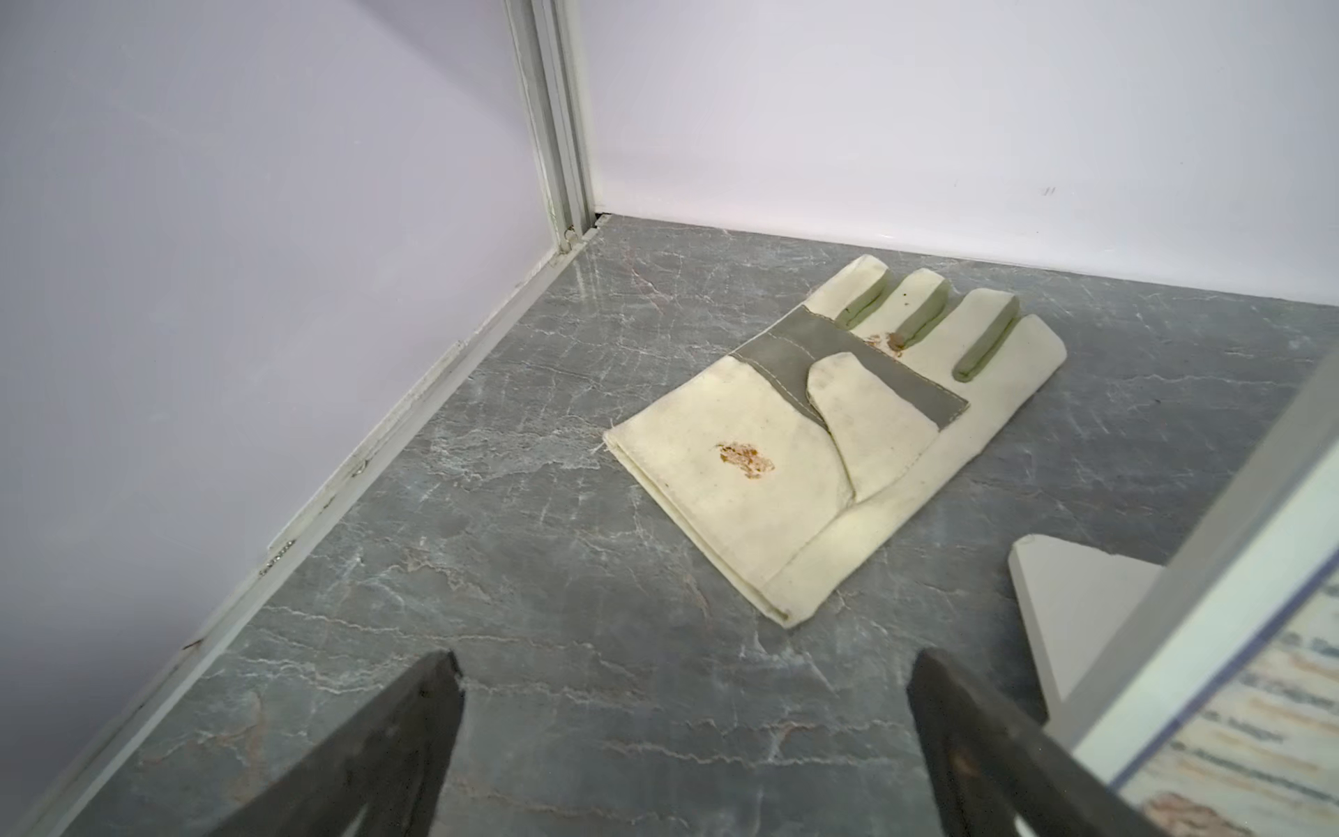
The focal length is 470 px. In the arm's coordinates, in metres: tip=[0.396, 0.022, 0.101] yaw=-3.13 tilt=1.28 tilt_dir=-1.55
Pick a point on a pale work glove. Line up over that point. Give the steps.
Pale work glove: at (796, 436)
Going straight down, the gripper lands at: (682, 782)
Offset right in the picture: about 0.063 m
Offset up in the picture: about 0.138 m
Picture right, in the arm's axes = (cos(yaw), sin(yaw)) = (cos(-3.13), sin(-3.13)) = (-1.000, -0.012)
Picture up, in the arm's axes = (-sin(yaw), cos(yaw)) = (0.012, -1.000)
Move = offset right * picture right + offset up * picture up = 0.063 * (-1.000, -0.012) + 0.138 * (0.012, -1.000) = (-0.061, -0.139) m
Target = tip + move = (0.396, 0.022) + (-0.061, -0.139) = (0.335, -0.117) m
Length of the move = sqrt((-0.061)^2 + (-0.139)^2) = 0.152 m
Lined up before the move (within 0.02 m)? 0.152 >= 0.02, so no
